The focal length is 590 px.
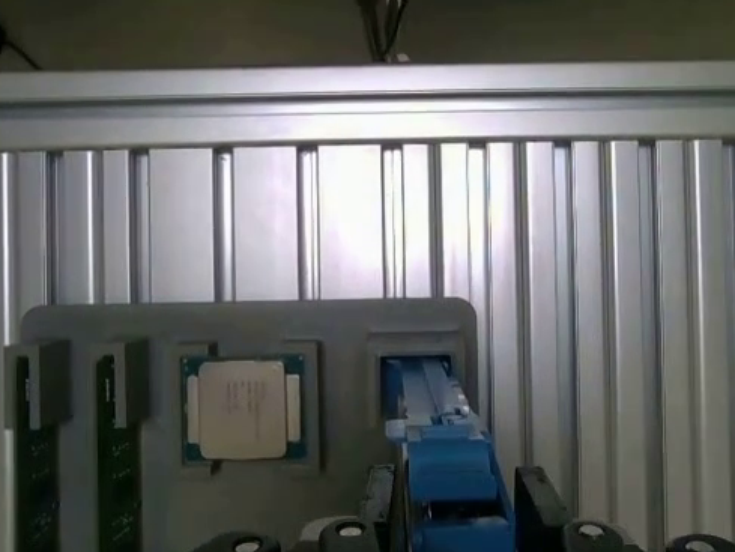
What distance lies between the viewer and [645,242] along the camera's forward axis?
267 millimetres

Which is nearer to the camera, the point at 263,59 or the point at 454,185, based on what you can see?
the point at 454,185

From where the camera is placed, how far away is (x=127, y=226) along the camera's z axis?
0.921 feet

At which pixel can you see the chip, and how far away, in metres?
[242, 408], 0.254 metres

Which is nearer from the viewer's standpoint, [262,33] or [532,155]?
[532,155]

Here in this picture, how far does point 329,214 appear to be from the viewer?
10.82 inches

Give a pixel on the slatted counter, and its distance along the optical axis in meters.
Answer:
[651, 262], 0.267 meters

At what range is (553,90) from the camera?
0.880ft

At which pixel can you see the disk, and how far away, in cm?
(433,405), 13.9 cm

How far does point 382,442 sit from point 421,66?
0.17 metres

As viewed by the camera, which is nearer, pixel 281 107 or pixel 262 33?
pixel 281 107

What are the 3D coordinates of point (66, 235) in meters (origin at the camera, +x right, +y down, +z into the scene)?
(-0.139, -0.019, 0.283)

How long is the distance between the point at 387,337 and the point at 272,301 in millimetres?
54

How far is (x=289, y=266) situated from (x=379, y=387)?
7.0 centimetres

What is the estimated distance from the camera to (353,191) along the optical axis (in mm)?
274

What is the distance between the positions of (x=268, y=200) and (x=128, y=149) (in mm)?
70

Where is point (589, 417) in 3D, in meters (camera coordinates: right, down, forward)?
(0.102, 0.065, 0.268)

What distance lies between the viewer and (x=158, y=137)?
0.28m

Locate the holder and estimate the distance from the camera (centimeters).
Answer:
(80, 330), 27.0 centimeters

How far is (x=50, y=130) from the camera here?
0.925ft

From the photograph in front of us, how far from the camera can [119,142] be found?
279mm
